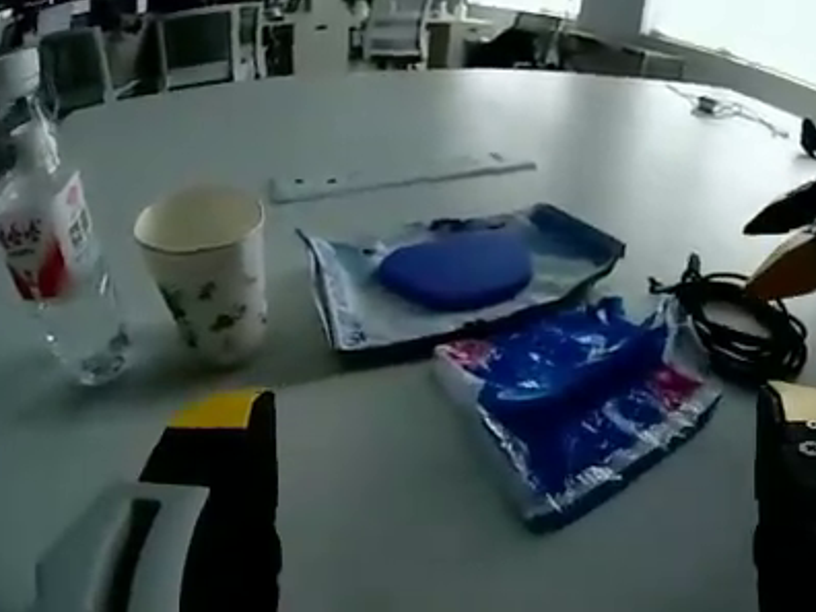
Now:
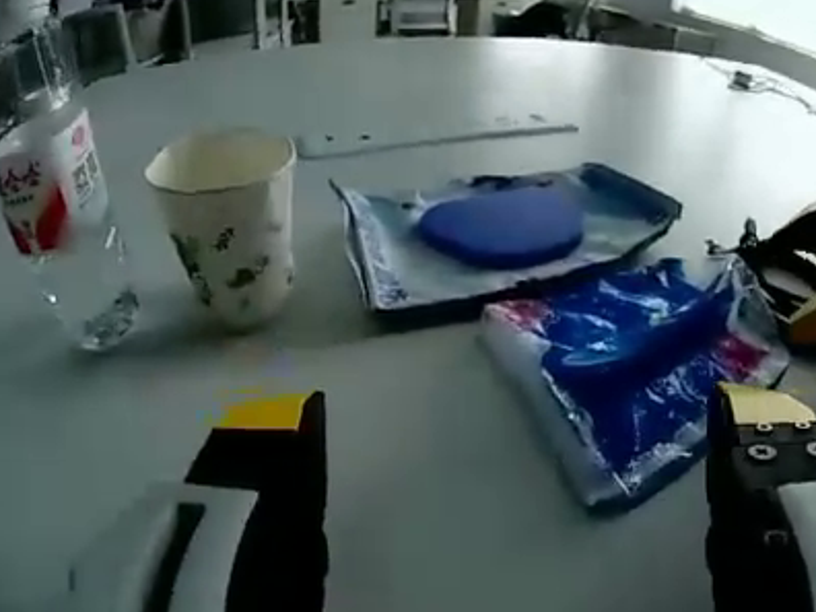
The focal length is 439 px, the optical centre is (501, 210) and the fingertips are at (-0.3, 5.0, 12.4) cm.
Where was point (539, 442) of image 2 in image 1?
[483, 469]
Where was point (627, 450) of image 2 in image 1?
[560, 474]
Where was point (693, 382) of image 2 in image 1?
[624, 412]
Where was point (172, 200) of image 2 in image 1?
[158, 258]
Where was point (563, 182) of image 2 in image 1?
[514, 224]
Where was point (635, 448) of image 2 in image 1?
[568, 473]
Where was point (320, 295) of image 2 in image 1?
[290, 335]
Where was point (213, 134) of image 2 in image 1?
[193, 196]
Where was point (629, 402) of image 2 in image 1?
[563, 432]
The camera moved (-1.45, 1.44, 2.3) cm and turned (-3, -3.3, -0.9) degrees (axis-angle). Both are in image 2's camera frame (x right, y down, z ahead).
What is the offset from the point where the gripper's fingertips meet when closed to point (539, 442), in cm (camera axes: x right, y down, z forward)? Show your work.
Same point in image 1: (483, 469)
Lens distortion: too large to triangulate
Depth by eye ~ 15.4 cm
Right of the camera ~ 1.5 cm
Down from the camera ~ 9.1 cm
From the fingertips = (right, down, depth) - fingertips = (1.5, 9.1, 15.4) - (-0.3, 5.0, 12.4) = (1.8, 4.1, 3.0) cm
Between the fingers? no
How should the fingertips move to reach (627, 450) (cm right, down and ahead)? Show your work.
Same point in image 1: (560, 474)
Lens distortion: too large to triangulate
Depth by eye ~ 14.0 cm
Right of the camera ~ 4.6 cm
Down from the camera ~ 8.9 cm
From the fingertips = (right, down, depth) - fingertips = (4.6, 8.9, 14.0) - (-0.3, 5.0, 12.4) = (4.9, 3.9, 1.6) cm
Between the fingers? no
